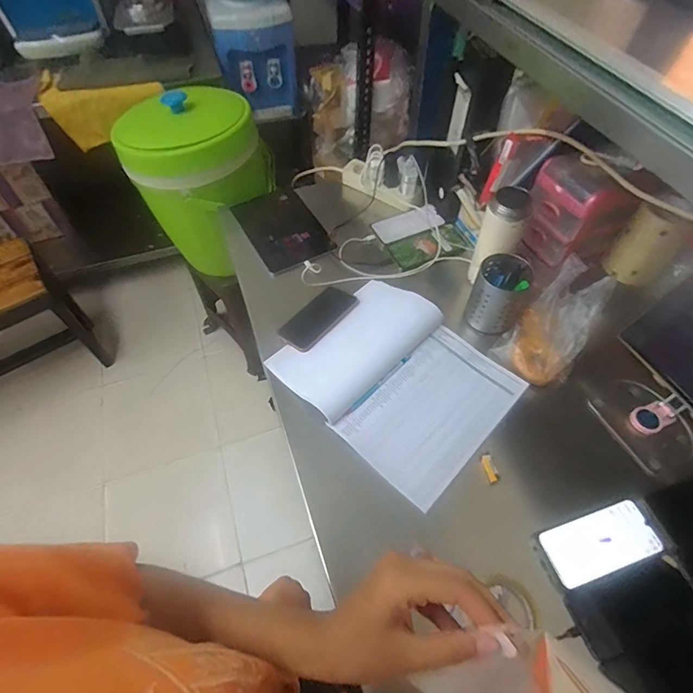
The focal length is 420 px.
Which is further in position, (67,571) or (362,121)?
(362,121)

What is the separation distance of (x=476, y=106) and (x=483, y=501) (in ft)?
2.265

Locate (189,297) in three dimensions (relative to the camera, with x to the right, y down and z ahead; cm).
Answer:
(-65.6, -20.6, 175.9)

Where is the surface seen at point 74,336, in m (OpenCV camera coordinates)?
(-1.013, -0.037, 1.566)

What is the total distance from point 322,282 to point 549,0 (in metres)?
0.764

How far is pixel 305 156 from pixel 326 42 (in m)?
0.527

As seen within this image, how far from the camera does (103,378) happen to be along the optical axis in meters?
1.575

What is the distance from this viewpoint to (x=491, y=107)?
76.3 cm

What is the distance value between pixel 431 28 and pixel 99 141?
1.086m

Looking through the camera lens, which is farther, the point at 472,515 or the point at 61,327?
the point at 61,327

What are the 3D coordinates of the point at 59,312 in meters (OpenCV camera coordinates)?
(-1.030, -0.122, 1.508)

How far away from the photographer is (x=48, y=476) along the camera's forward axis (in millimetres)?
1445

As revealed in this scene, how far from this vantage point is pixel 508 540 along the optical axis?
610mm

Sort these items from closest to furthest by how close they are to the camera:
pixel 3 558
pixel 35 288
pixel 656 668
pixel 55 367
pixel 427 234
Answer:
pixel 3 558 < pixel 656 668 < pixel 427 234 < pixel 35 288 < pixel 55 367

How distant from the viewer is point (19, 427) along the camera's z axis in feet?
4.760

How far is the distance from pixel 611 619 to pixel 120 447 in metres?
1.537

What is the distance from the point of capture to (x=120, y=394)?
1582 mm

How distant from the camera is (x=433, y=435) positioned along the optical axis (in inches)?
27.02

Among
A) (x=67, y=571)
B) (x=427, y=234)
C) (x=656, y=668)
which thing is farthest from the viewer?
(x=427, y=234)

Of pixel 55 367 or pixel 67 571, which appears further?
pixel 55 367

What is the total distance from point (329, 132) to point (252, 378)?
3.123 ft

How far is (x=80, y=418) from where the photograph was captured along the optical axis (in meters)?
1.529

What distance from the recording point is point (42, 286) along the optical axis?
1.241 m
